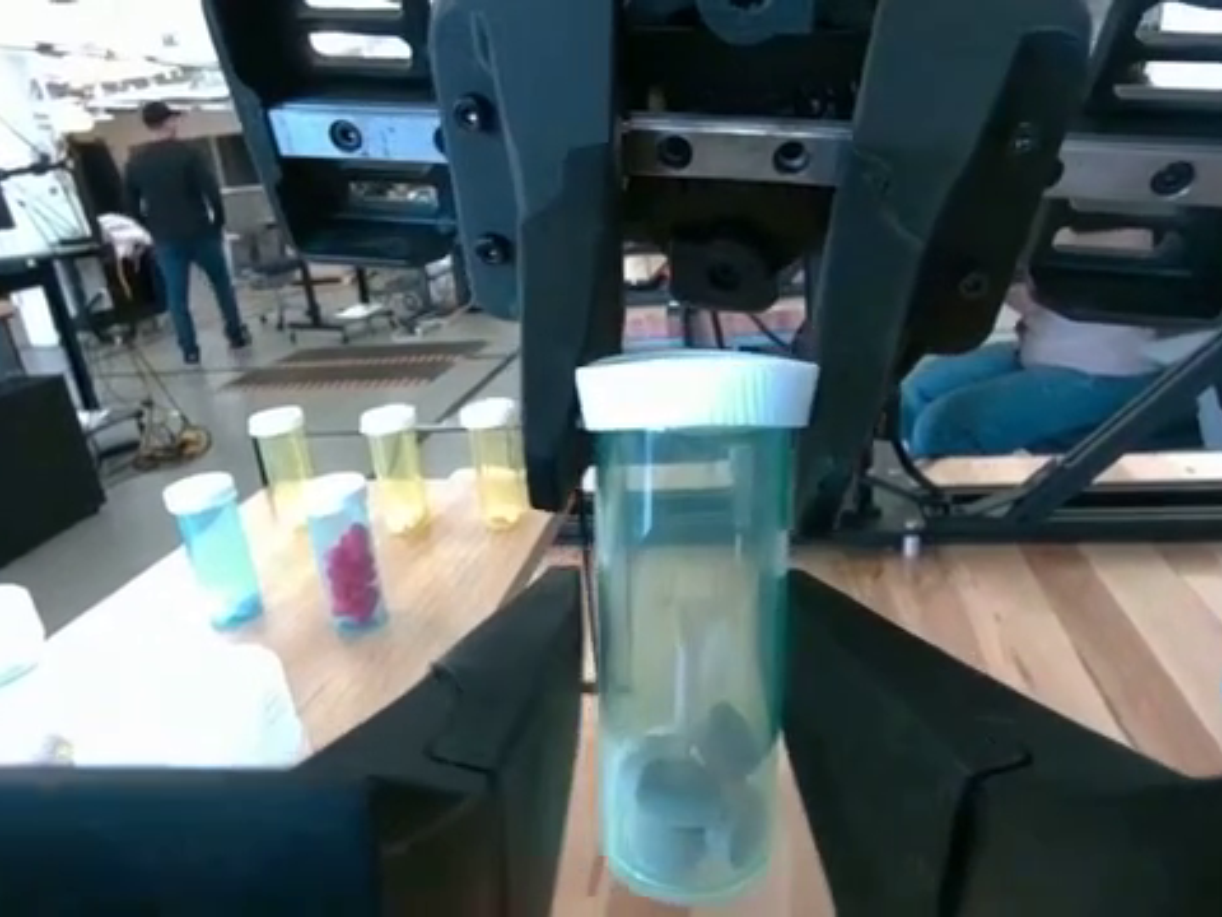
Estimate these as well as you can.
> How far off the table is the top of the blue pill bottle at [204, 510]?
21.1 centimetres
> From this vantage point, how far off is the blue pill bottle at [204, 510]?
33.4 centimetres
